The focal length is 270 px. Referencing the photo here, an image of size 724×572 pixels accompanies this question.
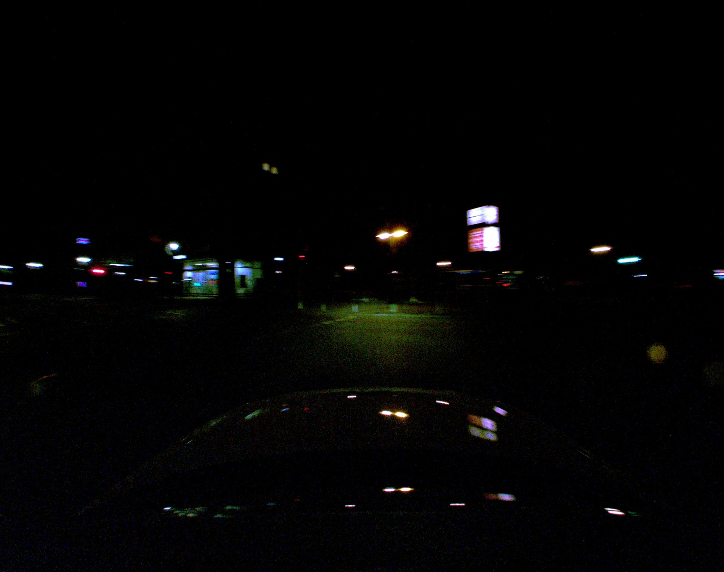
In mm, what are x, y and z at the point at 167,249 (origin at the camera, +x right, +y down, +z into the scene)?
(-19386, -3378, 26362)

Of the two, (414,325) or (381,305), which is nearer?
(414,325)

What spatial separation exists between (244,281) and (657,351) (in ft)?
88.6

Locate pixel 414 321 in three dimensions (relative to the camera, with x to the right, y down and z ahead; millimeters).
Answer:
(1740, 1319, 9847)

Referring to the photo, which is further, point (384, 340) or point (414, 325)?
point (414, 325)

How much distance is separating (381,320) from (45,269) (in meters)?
80.5

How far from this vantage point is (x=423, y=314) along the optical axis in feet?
35.5

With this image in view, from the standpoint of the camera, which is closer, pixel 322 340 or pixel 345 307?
pixel 322 340

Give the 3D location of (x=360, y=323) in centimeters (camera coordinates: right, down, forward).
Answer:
(-22, 134, 953)

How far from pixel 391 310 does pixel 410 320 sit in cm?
207

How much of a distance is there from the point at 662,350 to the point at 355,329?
705cm

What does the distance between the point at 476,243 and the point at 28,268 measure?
84240 millimetres

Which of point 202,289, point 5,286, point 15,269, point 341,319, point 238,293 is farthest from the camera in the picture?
point 15,269

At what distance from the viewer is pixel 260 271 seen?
88.6 ft

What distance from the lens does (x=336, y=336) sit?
7418 millimetres

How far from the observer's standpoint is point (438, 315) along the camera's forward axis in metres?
10.6

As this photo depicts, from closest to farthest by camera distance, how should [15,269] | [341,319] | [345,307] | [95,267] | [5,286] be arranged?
[341,319] < [345,307] < [95,267] < [5,286] < [15,269]

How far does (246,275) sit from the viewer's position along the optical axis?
2601cm

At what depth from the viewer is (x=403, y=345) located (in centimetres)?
631

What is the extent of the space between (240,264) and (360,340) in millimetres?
23808

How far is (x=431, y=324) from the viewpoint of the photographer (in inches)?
353

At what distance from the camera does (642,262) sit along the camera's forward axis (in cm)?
3090

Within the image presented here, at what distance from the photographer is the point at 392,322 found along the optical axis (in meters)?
9.67
